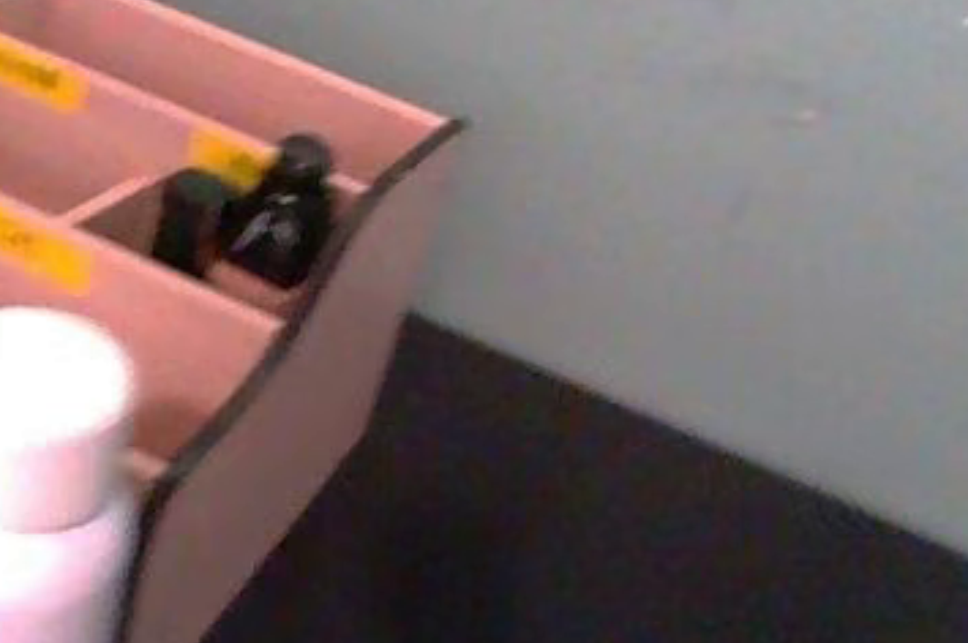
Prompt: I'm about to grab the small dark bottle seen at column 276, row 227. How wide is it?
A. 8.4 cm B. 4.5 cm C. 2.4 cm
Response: C. 2.4 cm

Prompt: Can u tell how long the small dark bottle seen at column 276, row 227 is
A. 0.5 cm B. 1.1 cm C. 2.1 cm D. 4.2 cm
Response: D. 4.2 cm

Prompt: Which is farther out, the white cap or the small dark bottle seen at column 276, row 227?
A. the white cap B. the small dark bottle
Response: B. the small dark bottle

